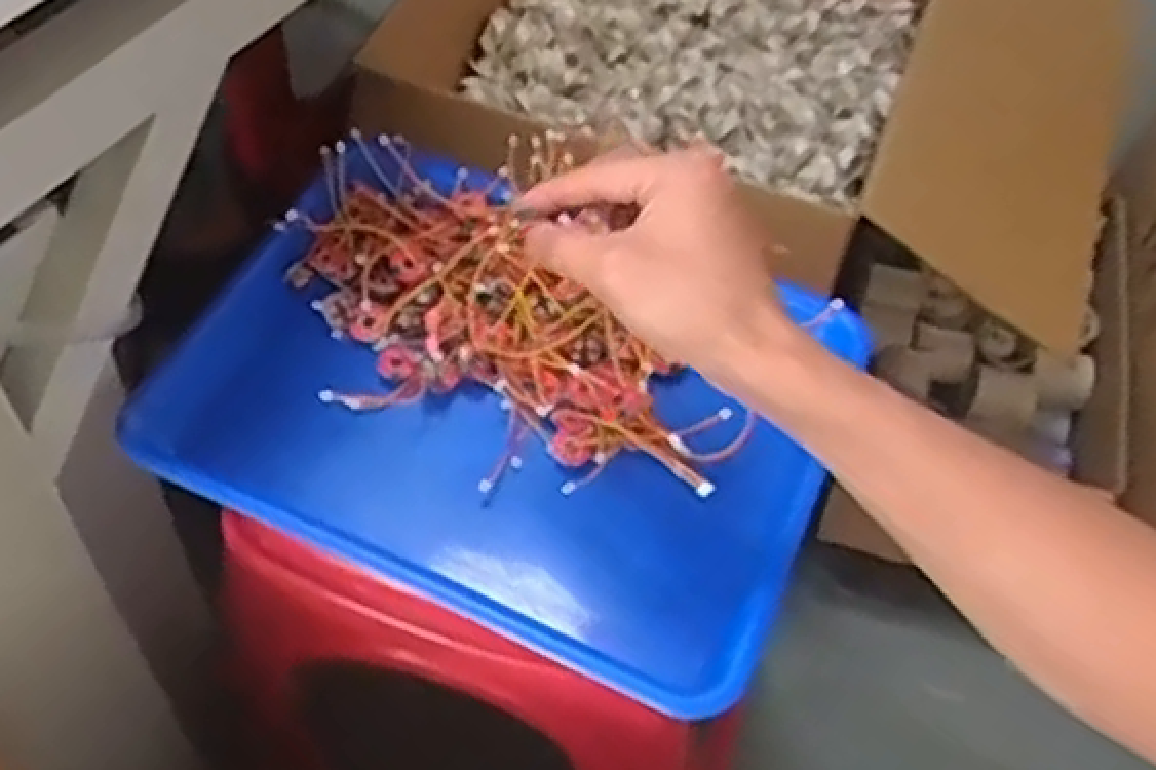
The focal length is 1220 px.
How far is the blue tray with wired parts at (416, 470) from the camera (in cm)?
64.0
